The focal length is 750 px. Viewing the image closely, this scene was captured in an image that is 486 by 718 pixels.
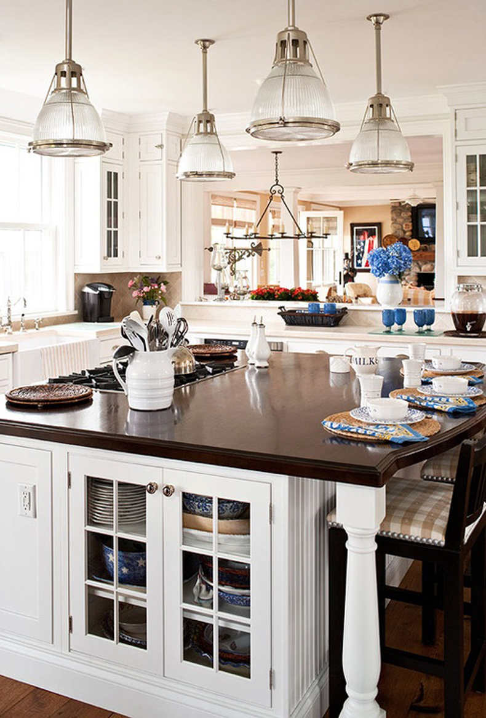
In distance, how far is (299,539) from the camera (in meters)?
2.26

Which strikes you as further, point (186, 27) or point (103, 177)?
point (103, 177)

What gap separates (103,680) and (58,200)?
4487 millimetres

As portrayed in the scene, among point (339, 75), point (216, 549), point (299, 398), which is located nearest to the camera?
point (216, 549)

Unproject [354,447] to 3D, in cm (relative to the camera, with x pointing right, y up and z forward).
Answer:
(32, -26, 218)

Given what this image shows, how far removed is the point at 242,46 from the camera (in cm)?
432

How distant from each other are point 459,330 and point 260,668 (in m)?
3.71

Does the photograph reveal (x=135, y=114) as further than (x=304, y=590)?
Yes

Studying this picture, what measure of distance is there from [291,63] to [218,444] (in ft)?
4.52

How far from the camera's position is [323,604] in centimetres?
246

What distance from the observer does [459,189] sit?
5504 millimetres

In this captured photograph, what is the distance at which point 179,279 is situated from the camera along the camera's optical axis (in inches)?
270

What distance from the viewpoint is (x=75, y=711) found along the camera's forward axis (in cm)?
247

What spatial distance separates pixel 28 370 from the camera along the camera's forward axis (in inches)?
190

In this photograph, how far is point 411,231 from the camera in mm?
15570

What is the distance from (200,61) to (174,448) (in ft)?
10.3

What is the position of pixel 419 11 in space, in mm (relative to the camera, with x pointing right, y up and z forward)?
(880, 1732, 3768)

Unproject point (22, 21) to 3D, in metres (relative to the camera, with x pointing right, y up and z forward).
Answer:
(-1.14, 1.75, 3.91)

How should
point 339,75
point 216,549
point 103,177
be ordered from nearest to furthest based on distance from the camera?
point 216,549, point 339,75, point 103,177

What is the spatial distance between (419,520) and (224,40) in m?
3.05

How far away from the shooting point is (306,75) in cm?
264

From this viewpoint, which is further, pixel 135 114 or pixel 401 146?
pixel 135 114

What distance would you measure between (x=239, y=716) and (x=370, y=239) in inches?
574
